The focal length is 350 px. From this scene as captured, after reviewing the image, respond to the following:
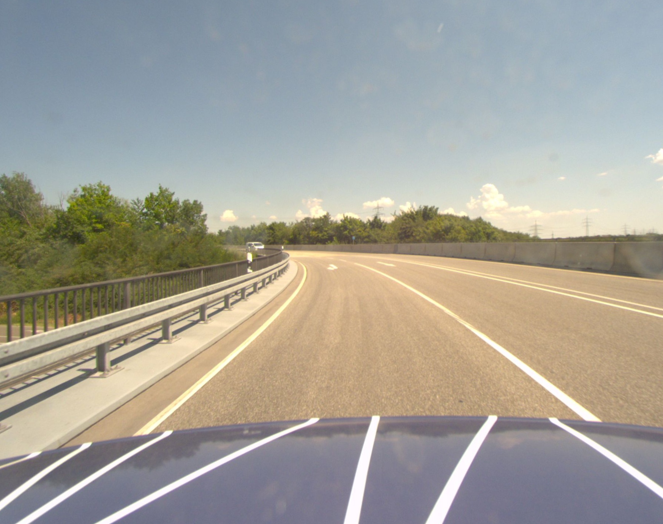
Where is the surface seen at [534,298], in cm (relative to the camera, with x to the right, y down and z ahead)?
(543, 98, 860)

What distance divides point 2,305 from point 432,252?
149ft

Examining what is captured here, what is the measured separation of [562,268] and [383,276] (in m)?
8.30

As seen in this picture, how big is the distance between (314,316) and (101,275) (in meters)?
45.4

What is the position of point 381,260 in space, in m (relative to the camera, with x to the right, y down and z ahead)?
(4.49, -0.15, 28.95)

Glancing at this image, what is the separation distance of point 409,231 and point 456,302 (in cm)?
4337

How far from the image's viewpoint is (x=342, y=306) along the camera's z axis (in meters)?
9.54

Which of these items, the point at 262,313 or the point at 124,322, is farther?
the point at 262,313

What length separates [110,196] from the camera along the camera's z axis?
56357 mm

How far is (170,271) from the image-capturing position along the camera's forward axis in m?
45.5

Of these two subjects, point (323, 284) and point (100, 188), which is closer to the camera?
point (323, 284)

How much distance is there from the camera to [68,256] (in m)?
48.3

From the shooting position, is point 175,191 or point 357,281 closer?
point 357,281

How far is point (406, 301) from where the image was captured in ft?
31.3

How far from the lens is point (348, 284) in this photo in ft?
46.2

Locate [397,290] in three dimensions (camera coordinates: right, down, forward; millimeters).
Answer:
(2378, 967, 11825)

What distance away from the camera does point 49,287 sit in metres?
44.7

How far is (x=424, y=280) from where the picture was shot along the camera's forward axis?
1373 centimetres

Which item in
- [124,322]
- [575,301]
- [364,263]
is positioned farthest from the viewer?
[364,263]

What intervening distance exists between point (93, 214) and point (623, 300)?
62.3 m

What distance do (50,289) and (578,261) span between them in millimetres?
52890

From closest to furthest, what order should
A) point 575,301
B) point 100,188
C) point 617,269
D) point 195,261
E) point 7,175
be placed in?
point 575,301, point 617,269, point 195,261, point 100,188, point 7,175

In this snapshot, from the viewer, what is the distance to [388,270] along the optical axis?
753 inches
